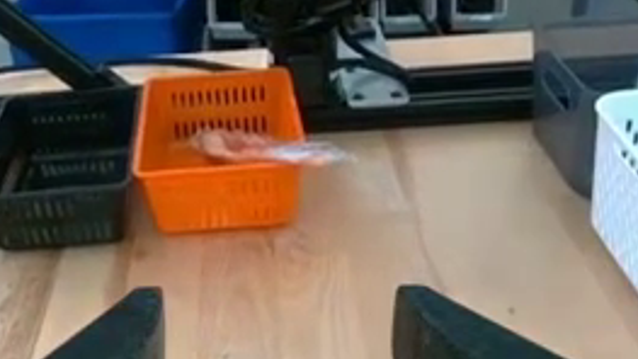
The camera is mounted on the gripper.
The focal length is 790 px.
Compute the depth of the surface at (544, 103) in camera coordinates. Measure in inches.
23.8 inches.
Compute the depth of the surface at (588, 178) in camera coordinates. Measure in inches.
21.2 inches.
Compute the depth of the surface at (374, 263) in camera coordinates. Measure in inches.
19.7 inches.
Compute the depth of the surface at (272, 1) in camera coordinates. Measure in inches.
23.1 inches.
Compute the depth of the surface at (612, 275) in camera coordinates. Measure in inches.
19.2 inches.
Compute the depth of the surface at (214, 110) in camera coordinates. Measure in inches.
24.3 inches.
